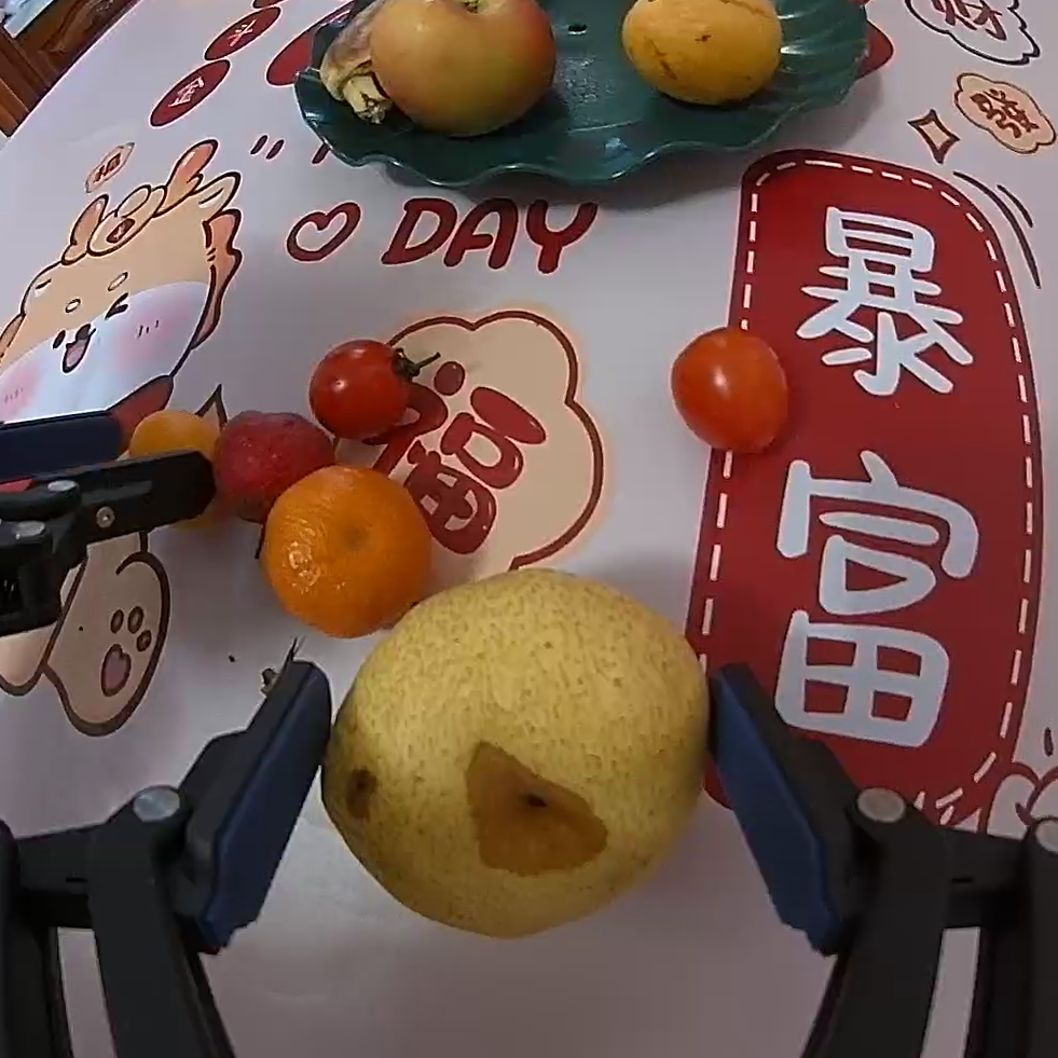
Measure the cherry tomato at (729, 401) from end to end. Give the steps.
Physical size ~ 2.9 cm
Edge pixels: (729, 328), (729, 450)
Size in pixels = 450 - 328 = 122 px
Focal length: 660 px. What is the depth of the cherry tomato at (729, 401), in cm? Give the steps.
Depth = focal length * physical size / size in pixels = 660 * 2.9 / 122 = 15.7 cm
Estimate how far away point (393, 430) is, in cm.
18.5
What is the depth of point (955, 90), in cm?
19.1
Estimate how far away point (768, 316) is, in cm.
17.2
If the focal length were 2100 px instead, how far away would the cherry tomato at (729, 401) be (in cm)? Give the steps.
Depth = focal length * physical size / size in pixels = 2100 * 2.9 / 122 = 49.9 cm
